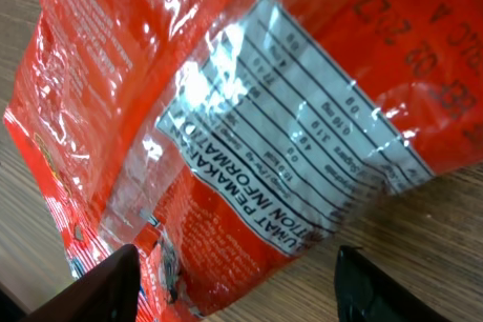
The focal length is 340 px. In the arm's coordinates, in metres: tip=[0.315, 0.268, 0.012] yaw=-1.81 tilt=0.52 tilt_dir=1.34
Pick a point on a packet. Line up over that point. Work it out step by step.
Packet: at (257, 85)
Where the gripper would land: (236, 261)
Offset right in the image ≈ 0.010 m
Offset up in the image ≈ 0.055 m
Image right, in the arm's axes = (cos(yaw), sin(yaw)) = (cos(-1.81), sin(-1.81)) = (-0.237, -0.972)
Image up, in the arm's axes = (-sin(yaw), cos(yaw)) = (0.972, -0.237)
Move = offset right × image right + offset up × image up = 0.010 × (-0.237, -0.972) + 0.055 × (0.972, -0.237) = (0.051, -0.023) m
Goal = tip + move = (0.315, 0.268) + (0.051, -0.023) = (0.366, 0.245) m
Distance to move = √(0.051² + (-0.023)²) = 0.056 m
Lined up to begin with (within 0.02 m)? 0.056 ≥ 0.02, so no
